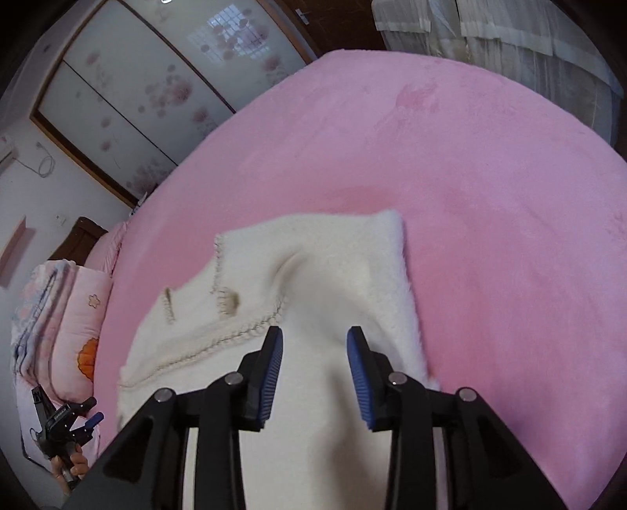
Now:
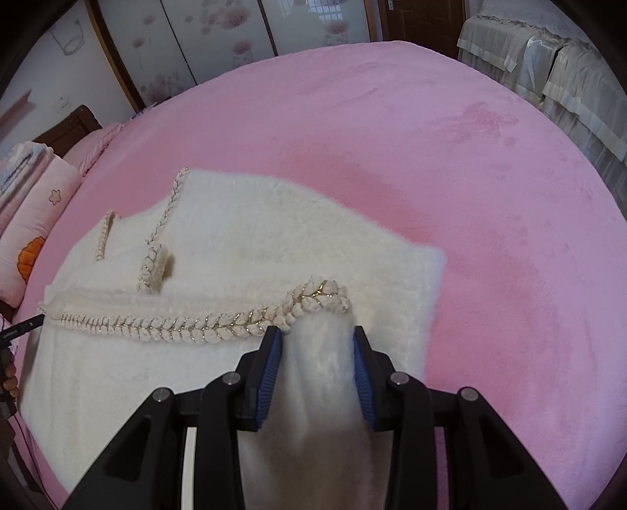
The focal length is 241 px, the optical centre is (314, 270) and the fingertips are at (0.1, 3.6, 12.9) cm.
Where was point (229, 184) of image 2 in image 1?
[257, 231]
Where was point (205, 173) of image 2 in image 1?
[236, 231]
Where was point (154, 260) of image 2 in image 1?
[225, 297]
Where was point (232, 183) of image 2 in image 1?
[258, 229]
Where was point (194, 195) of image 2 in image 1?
[235, 248]
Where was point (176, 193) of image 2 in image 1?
[219, 252]
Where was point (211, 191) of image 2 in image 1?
[246, 241]
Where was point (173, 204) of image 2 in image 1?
[220, 260]
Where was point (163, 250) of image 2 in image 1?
[228, 289]
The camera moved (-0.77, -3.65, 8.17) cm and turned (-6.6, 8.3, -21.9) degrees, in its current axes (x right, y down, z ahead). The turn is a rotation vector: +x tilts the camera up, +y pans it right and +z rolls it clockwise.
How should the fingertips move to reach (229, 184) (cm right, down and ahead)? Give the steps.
In image 1: (257, 231)
Lens distortion: too large to triangulate
Depth ~ 19.4 cm
Right of the camera ~ -7.5 cm
Down from the camera ~ -7.6 cm
Offset = (right, down, depth) - fingertips = (-7.5, -7.6, 19.4) - (0.1, 3.6, 12.9) = (-7.6, -11.2, 6.5) cm
Would the fingertips close on that exact spot? no
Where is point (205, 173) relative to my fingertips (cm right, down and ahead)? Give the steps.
In image 1: (236, 231)
Lens distortion: too large to triangulate
Depth ~ 20.9 cm
Right of the camera ~ -10.9 cm
Down from the camera ~ -9.6 cm
Offset = (right, down, depth) - fingertips = (-10.9, -9.6, 20.9) - (0.1, 3.6, 12.9) = (-11.0, -13.2, 8.0) cm
Would the fingertips close on that exact spot? no
